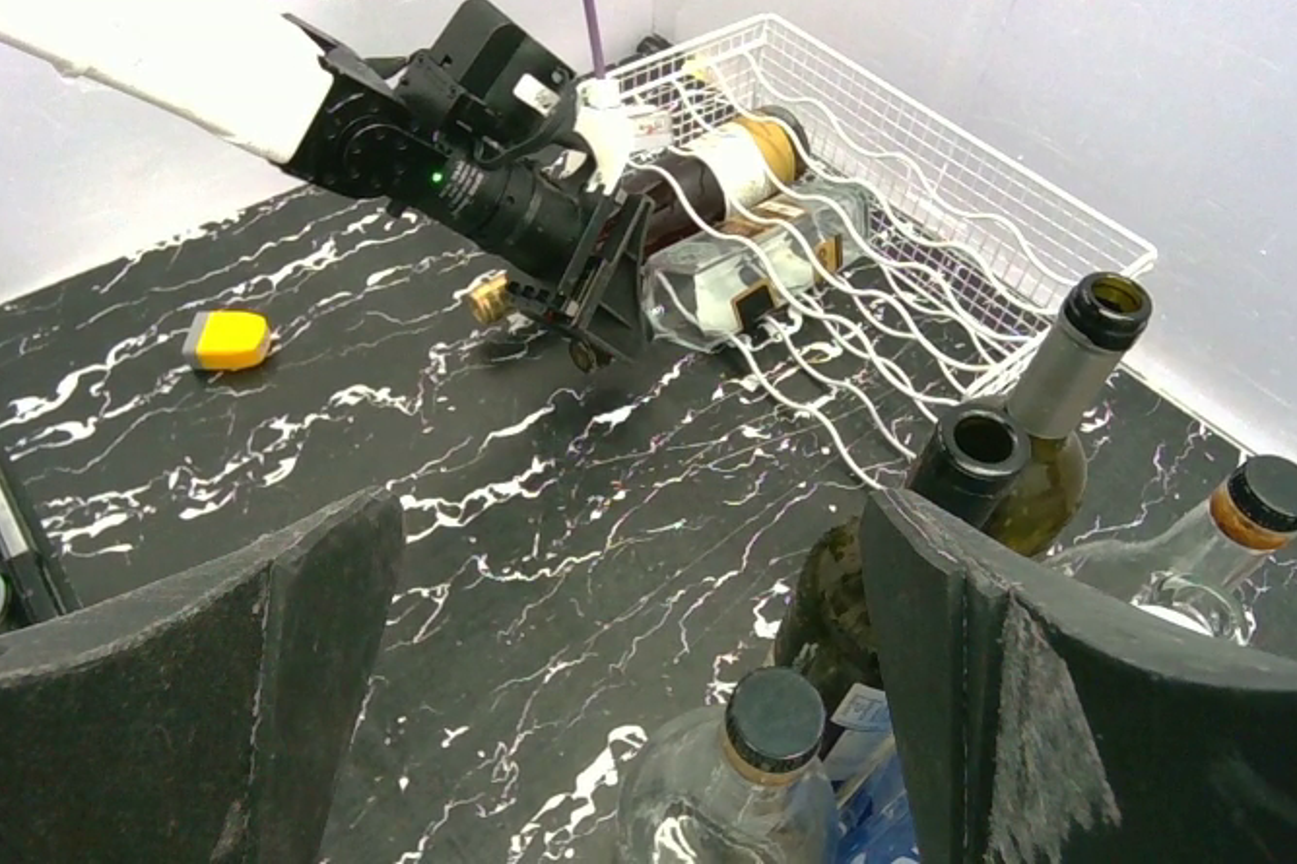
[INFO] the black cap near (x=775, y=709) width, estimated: 2.8 cm
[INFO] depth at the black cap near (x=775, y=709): 23.9 cm
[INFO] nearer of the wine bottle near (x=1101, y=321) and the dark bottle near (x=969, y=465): the dark bottle
